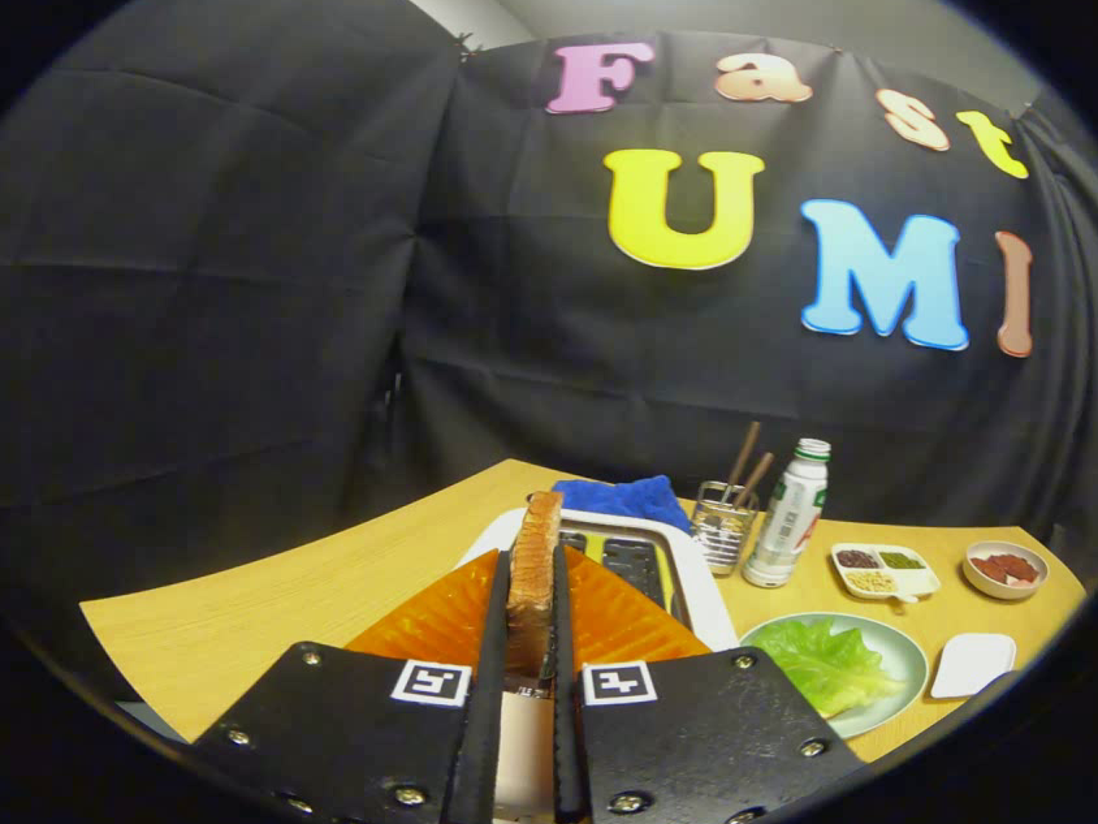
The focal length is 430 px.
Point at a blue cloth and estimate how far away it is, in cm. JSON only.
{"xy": [626, 497], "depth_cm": 52.3}
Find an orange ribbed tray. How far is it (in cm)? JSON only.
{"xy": [433, 617], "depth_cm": 8.9}
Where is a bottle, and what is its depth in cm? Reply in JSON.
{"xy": [789, 517], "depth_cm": 39.6}
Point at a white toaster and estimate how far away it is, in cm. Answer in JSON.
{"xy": [695, 577], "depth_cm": 18.0}
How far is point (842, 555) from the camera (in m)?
0.446
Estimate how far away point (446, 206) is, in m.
0.969
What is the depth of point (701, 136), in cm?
72.8
